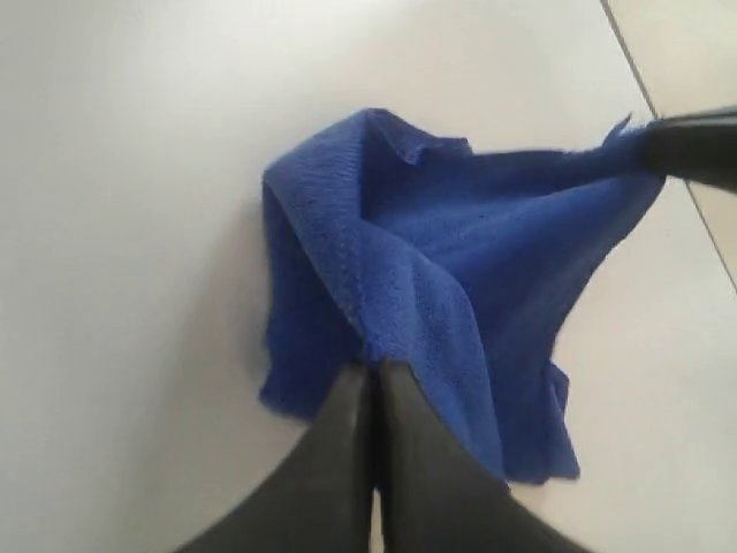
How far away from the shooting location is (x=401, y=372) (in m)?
0.107

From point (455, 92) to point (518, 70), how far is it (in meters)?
0.103

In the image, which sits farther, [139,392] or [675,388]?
[675,388]

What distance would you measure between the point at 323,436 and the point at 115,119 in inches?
7.25

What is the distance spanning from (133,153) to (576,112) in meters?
0.407

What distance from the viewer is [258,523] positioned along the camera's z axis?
64 millimetres

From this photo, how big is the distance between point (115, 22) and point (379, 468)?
0.220 metres

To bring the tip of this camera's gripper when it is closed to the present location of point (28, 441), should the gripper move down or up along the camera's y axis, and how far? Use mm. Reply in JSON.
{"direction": "down", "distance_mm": 27}

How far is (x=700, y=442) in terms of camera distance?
0.452 m

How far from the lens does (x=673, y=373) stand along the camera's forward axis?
1.512ft

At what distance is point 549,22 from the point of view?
1.770 ft

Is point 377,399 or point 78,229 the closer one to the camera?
point 377,399

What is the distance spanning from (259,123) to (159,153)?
0.185ft

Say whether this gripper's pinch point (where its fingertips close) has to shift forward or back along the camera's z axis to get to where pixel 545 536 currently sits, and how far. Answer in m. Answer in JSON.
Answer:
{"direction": "back", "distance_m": 0.058}

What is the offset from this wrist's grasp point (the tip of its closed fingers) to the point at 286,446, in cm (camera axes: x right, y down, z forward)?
(-3.3, 4.6, 10.6)

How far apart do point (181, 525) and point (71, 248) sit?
103 mm

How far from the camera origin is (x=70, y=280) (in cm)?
19.6

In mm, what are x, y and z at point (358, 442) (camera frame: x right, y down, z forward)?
(-1, 29, 85)

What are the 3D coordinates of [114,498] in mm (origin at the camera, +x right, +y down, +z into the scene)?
(-81, 80, 185)

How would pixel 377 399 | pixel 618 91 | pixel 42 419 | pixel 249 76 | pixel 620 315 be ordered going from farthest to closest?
pixel 618 91 → pixel 620 315 → pixel 249 76 → pixel 42 419 → pixel 377 399

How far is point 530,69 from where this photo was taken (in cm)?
47.4

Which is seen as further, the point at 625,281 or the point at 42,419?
the point at 625,281

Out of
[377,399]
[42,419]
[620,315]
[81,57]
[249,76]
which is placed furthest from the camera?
[620,315]

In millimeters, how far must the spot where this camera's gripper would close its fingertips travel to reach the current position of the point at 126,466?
115

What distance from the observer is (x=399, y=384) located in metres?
0.102

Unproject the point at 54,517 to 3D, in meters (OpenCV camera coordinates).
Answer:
(-0.095, 0.081, 0.173)

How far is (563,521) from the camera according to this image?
0.319 meters
